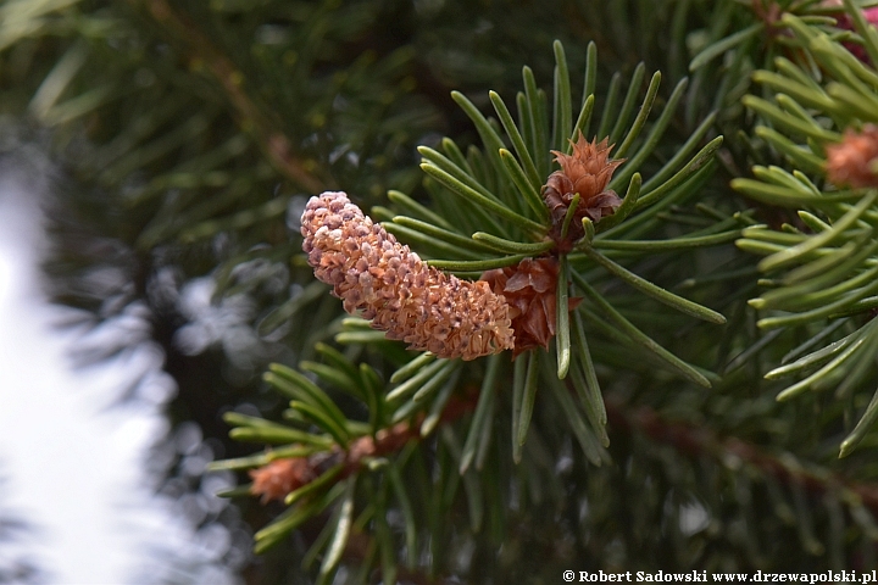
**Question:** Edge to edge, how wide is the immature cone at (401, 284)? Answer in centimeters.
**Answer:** 0.8 centimeters

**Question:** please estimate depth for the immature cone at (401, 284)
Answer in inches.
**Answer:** 4.9 inches

